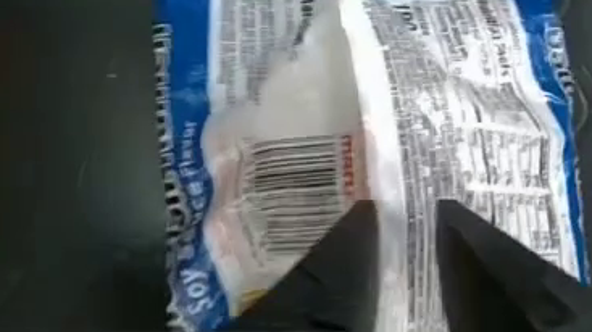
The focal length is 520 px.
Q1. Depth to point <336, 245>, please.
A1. 8.2cm.

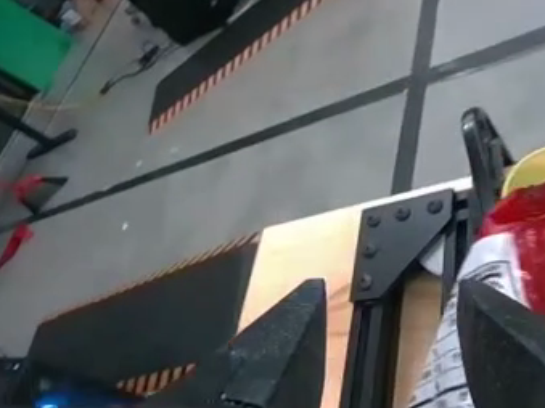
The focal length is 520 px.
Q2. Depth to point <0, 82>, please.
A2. 469.8cm.

